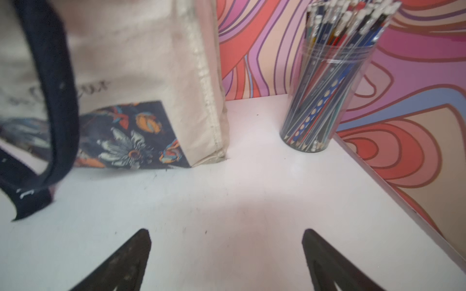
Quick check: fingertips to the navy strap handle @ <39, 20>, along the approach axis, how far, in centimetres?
Approx. 3 cm.

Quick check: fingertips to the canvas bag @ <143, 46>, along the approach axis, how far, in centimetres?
Approx. 7 cm.

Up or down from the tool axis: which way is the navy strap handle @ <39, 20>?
Up.

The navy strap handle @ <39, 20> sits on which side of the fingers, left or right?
Left.

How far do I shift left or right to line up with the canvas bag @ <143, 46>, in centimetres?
Left: 6 cm.

